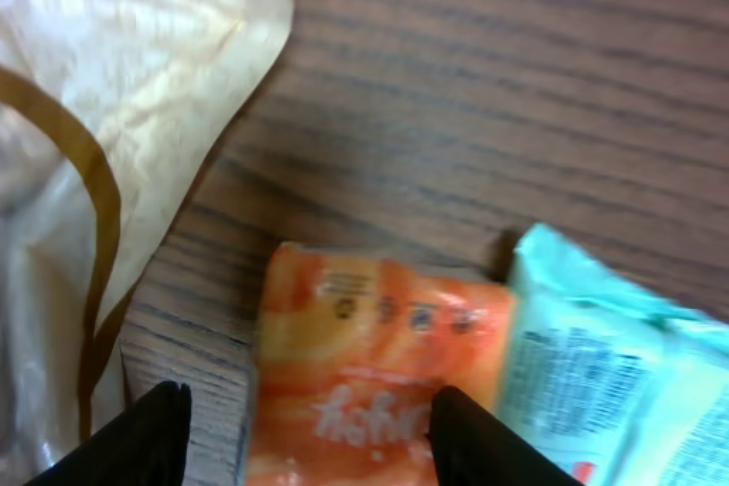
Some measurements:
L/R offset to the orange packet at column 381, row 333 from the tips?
Roughly 0.6 inches right.
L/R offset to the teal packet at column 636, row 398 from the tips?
Roughly 2.7 inches right.
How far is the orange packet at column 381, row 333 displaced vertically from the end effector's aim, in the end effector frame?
That's 0.6 inches up, gripper frame.
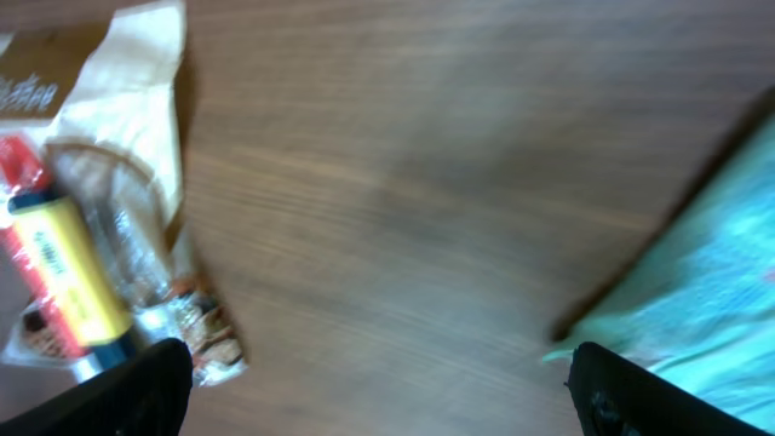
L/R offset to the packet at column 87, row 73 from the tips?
Roughly 5.4 inches left.
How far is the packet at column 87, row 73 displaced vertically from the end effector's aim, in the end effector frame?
That's 2.2 inches up, gripper frame.
